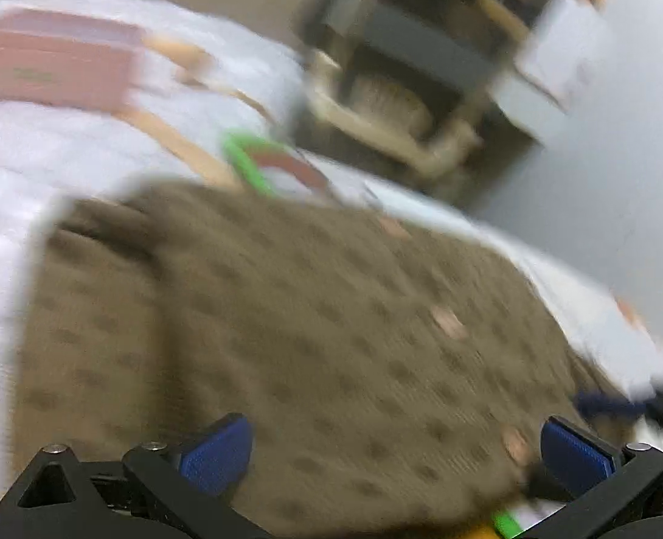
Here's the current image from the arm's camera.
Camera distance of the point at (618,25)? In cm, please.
131.5
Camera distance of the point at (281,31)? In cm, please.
133.1
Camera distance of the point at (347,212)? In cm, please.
29.7
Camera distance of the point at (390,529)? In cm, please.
14.9
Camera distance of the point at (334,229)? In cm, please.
26.7
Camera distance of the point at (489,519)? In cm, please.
18.4
